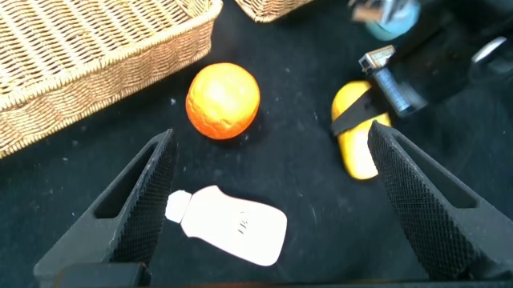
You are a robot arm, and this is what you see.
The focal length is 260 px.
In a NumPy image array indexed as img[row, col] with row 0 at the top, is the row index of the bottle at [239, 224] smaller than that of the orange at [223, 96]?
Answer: No
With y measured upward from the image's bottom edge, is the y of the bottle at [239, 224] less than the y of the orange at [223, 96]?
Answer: Yes
